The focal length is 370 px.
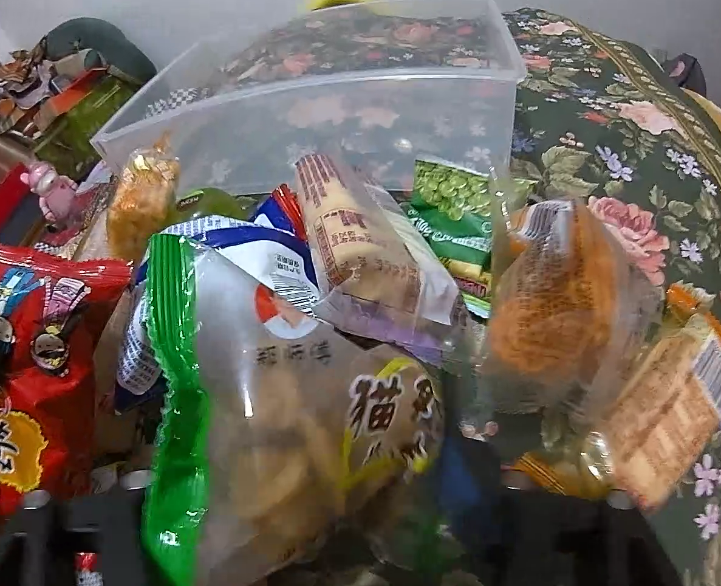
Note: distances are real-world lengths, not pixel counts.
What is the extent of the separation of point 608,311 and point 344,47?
0.903 ft

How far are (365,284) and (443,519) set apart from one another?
76mm

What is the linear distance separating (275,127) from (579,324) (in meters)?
0.158

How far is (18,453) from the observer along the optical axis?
0.072 meters

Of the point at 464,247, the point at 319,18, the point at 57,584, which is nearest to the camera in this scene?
the point at 57,584

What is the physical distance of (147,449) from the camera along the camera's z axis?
13.5 cm

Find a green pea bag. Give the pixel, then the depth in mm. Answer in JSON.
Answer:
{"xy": [457, 204], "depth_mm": 149}

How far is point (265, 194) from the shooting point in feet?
0.718

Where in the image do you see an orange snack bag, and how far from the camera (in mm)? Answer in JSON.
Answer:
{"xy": [560, 307], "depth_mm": 85}

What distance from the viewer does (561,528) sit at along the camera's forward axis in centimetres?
5.7

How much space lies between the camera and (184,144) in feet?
0.616

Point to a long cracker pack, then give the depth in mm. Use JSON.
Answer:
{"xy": [354, 241], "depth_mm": 110}

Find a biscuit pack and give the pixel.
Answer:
(670, 411)

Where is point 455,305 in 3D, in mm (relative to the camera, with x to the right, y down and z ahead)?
(28, 3, 108)

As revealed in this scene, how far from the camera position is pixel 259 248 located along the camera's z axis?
12.7 cm

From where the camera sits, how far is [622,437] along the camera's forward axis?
84 millimetres

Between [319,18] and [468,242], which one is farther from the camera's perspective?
[319,18]

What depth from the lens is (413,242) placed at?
0.396ft

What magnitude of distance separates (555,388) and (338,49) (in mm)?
288

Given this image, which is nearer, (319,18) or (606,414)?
(606,414)

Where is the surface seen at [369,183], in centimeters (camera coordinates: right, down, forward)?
(0.4, -4.6, 15.2)
